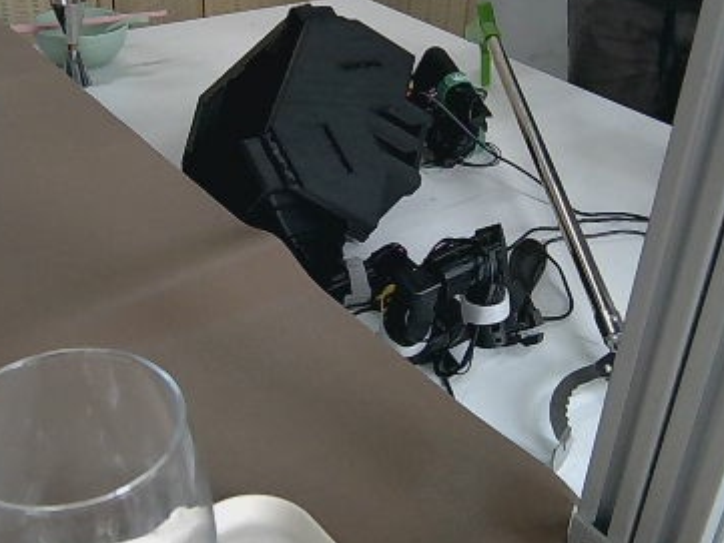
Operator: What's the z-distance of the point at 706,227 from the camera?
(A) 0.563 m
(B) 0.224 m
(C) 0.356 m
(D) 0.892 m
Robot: C
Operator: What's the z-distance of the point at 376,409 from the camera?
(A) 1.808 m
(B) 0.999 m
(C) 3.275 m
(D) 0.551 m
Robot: D
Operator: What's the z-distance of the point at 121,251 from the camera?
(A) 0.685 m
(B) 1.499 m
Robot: A
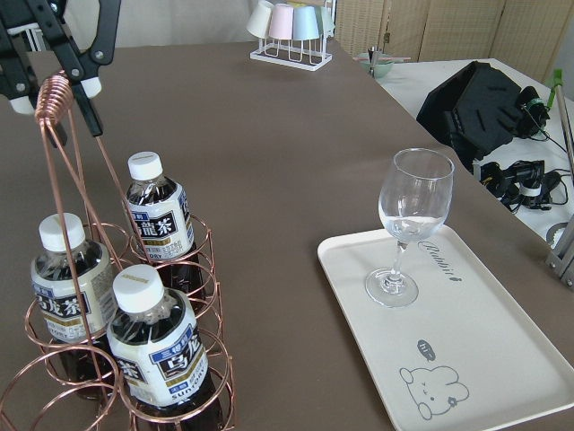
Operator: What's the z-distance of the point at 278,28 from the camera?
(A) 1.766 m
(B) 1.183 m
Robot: B
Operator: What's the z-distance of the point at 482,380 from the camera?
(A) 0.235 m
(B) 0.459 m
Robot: B
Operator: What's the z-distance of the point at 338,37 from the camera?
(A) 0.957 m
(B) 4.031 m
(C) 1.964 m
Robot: C
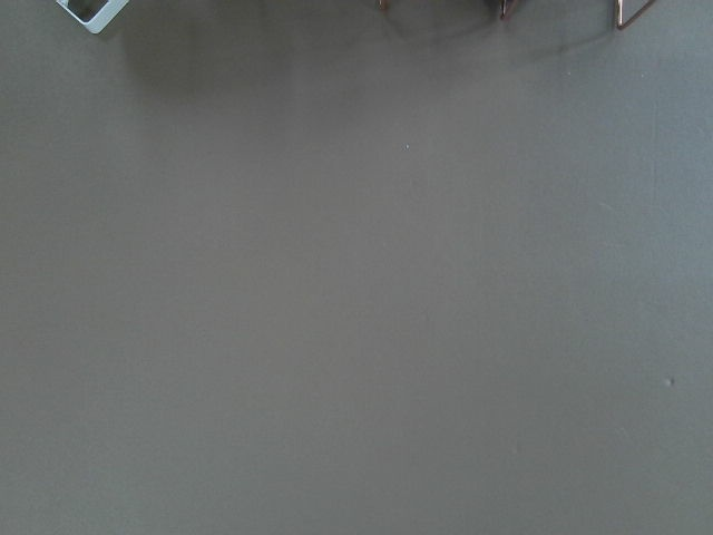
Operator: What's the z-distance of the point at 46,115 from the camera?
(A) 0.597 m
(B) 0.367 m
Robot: B
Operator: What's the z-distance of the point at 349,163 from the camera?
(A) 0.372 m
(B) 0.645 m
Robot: A
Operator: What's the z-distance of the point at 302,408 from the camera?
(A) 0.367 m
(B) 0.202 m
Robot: A
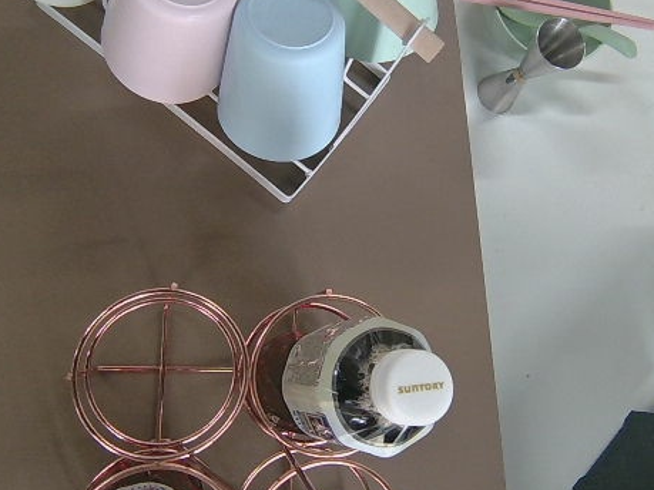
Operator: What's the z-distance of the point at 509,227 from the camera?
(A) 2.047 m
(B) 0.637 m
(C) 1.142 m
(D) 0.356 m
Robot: B
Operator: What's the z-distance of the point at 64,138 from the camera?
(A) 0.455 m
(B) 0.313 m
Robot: A
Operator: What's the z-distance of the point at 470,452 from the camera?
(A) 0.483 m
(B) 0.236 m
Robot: A
